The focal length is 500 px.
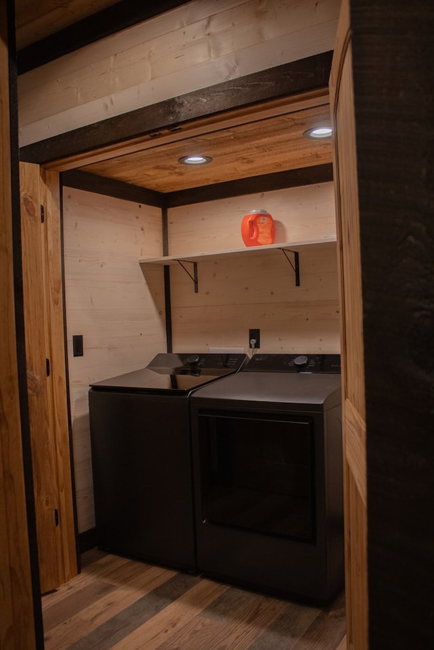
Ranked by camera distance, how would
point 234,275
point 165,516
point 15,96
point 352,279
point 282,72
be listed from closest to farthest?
1. point 352,279
2. point 15,96
3. point 282,72
4. point 165,516
5. point 234,275

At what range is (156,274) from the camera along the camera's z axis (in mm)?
3320

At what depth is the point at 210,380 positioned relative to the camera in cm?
262

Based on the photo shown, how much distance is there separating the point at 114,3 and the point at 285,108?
89 cm

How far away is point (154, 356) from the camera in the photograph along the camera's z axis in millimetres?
3270

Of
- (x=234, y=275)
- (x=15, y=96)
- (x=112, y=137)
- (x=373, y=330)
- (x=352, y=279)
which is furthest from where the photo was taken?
(x=234, y=275)

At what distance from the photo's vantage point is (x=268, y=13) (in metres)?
1.64

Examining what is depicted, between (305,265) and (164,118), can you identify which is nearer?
(164,118)

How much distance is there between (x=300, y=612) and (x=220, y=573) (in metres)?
0.41

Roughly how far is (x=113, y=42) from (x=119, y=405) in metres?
1.65

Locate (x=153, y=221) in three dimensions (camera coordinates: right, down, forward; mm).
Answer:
(-421, -691, 3311)

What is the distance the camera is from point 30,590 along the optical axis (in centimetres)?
116

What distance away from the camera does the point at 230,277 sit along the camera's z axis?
10.3 feet

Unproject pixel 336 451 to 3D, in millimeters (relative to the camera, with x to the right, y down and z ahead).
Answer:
(505, 539, 2115)

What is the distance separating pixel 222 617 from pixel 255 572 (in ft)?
0.79

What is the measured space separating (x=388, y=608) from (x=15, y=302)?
0.94m

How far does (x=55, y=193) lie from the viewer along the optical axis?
2.41 m

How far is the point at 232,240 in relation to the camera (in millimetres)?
3145

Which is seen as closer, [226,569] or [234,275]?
[226,569]

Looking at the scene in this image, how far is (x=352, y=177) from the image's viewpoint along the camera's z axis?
0.74 m

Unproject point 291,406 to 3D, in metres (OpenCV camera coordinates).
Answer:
(0.31, 0.34, 2.09)

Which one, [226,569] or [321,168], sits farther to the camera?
[321,168]

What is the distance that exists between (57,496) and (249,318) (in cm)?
146
